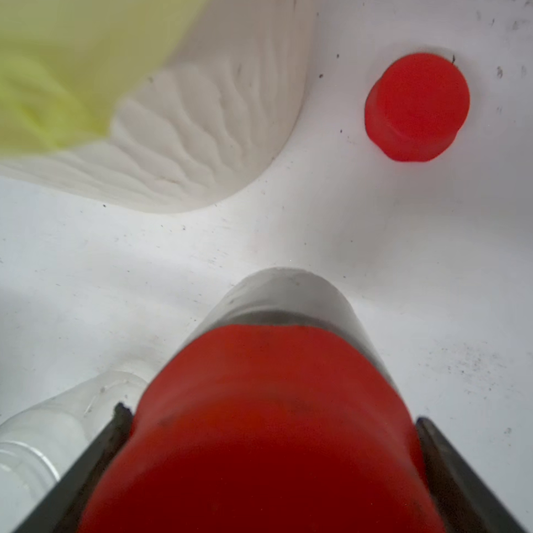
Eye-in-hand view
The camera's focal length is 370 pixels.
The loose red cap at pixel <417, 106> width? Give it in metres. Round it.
I'd estimate 0.07 metres.
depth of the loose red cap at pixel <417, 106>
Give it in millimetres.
Close to 262 millimetres.
